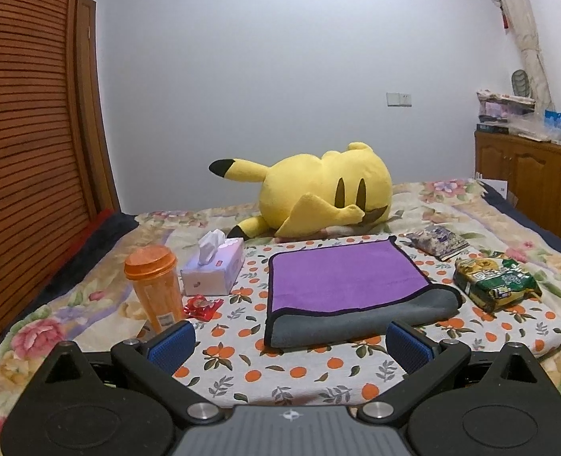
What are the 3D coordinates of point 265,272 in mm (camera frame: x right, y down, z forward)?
(-32, 92, 620)

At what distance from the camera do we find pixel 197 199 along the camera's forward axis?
1960mm

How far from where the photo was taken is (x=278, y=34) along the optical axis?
1.598 metres

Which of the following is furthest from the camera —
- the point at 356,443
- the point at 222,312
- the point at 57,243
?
the point at 57,243

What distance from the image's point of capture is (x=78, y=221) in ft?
2.730

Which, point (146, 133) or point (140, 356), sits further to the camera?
point (146, 133)

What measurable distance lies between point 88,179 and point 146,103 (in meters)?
1.100

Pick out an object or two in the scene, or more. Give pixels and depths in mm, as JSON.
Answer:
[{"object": "purple packet", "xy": [437, 241], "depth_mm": 597}, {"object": "purple towel", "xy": [343, 276], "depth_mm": 554}, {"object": "yellow plush toy", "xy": [322, 191], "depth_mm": 801}, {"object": "red wrapper", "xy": [202, 307], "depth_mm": 485}, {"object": "orange-print cloth", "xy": [289, 377], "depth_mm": 333}, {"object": "green snack bag", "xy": [494, 283], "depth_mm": 389}]

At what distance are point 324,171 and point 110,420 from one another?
0.825m

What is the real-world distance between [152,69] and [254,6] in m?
0.778

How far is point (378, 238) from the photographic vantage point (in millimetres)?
711

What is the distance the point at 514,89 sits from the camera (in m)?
1.541

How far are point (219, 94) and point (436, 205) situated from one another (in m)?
1.436

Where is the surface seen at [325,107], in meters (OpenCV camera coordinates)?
(0.277, -0.763, 1.754)

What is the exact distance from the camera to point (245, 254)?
71.6 centimetres

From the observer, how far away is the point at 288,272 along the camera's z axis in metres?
0.594

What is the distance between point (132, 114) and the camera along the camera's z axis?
5.766ft

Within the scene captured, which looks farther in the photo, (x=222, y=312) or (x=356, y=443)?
(x=222, y=312)
